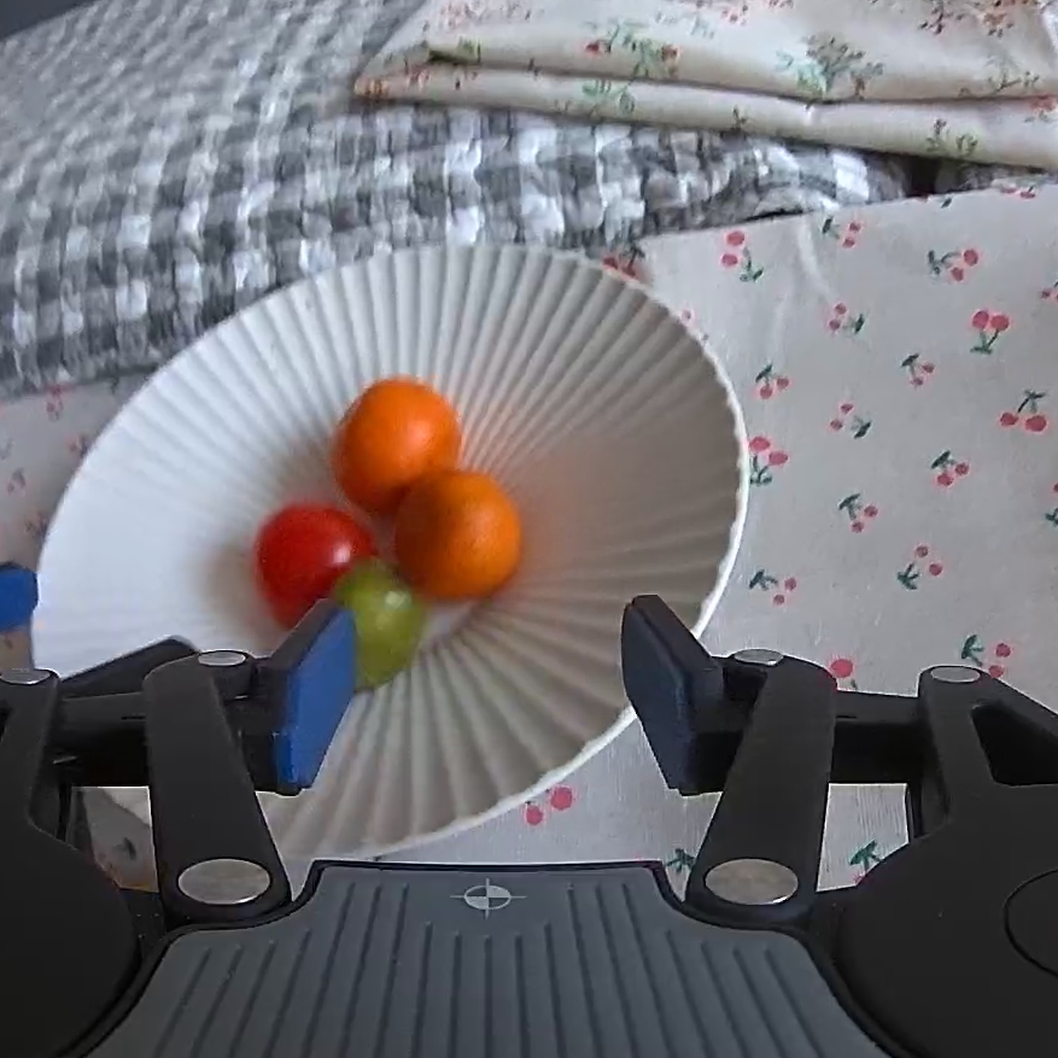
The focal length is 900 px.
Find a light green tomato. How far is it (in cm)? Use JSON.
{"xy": [391, 615], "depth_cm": 22.9}
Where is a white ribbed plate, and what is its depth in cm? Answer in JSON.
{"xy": [606, 420], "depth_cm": 26.2}
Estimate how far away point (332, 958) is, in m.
0.050
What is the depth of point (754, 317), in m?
0.296
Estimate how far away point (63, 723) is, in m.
0.082
